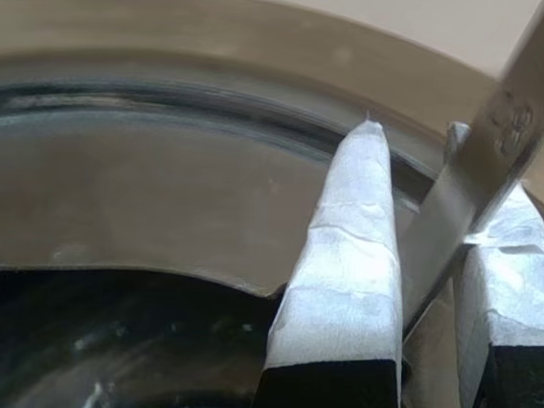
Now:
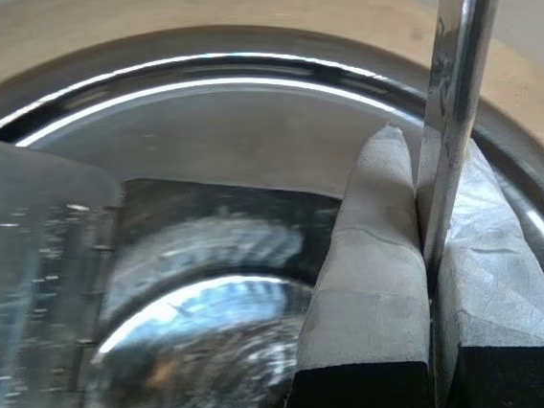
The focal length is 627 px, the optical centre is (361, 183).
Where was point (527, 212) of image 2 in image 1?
hidden
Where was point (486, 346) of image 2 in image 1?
on the gripper
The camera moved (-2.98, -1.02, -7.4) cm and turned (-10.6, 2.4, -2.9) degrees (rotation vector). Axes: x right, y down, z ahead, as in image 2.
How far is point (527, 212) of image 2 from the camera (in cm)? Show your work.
Same point in image 1: hidden, so can't triangulate
Depth ≈ 20.4 cm
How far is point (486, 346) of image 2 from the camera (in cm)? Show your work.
Same point in image 1: it moves with the camera, so can't triangulate
Depth ≈ 8.2 cm
